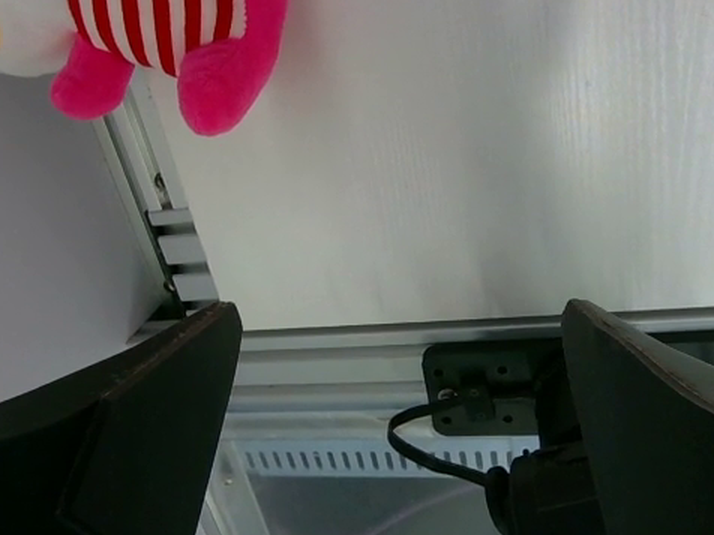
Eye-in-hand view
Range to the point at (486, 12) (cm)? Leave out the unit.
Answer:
27.0
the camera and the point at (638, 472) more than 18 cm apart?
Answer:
no
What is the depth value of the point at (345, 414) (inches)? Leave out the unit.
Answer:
16.4
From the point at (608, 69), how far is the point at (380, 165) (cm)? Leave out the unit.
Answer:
12.6
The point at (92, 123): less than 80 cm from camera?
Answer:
yes
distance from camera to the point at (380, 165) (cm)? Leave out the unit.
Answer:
32.2
